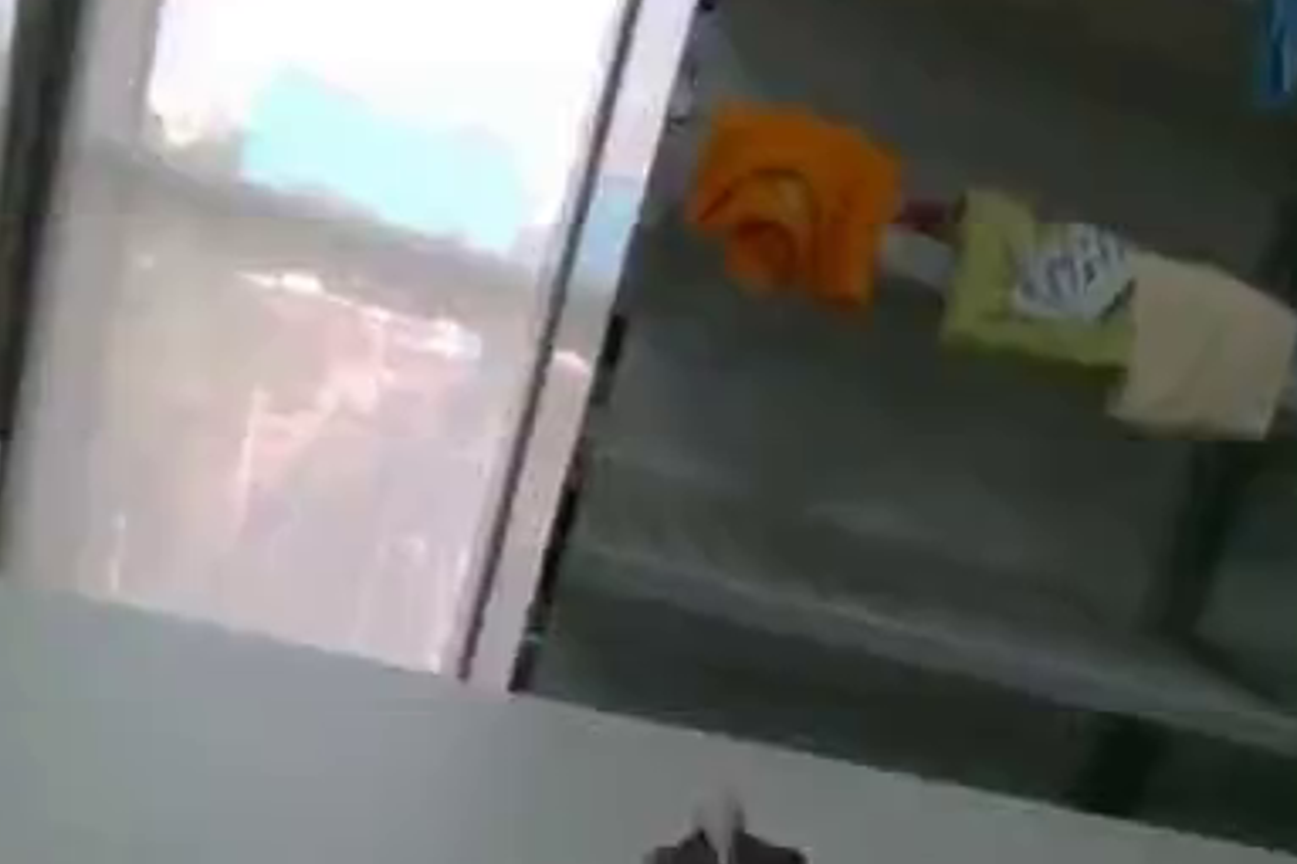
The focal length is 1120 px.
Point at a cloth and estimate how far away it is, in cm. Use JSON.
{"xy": [797, 184], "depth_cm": 98.5}
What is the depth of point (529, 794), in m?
0.432
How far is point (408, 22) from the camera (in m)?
1.450
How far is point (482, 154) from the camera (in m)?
1.497
